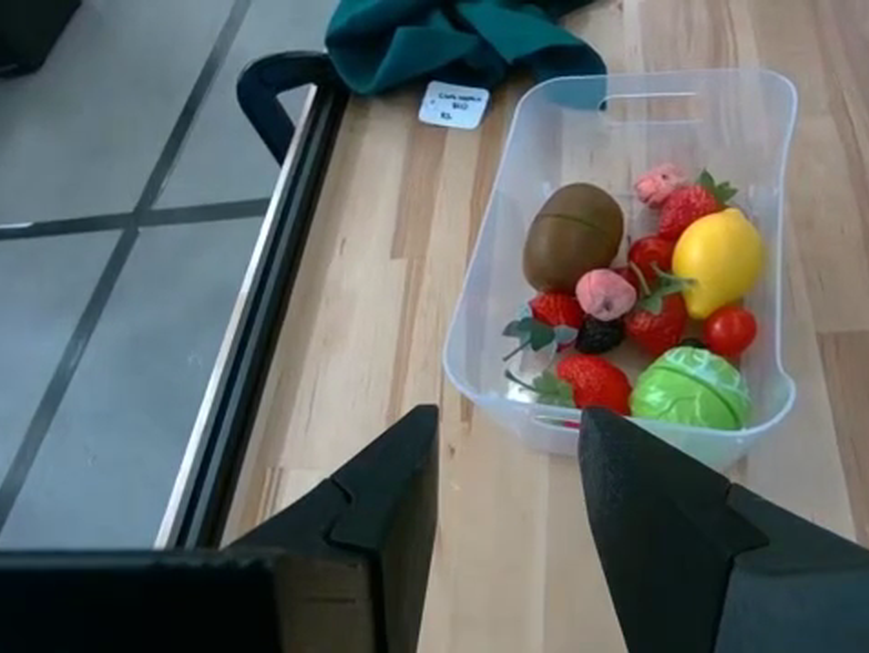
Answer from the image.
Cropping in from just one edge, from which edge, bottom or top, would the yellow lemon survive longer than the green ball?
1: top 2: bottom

2

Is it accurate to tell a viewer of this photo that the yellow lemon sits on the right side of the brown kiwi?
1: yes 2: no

1

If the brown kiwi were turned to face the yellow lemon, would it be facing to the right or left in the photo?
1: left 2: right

2

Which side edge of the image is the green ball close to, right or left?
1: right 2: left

1

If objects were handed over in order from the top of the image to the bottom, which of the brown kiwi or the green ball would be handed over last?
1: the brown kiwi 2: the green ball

2

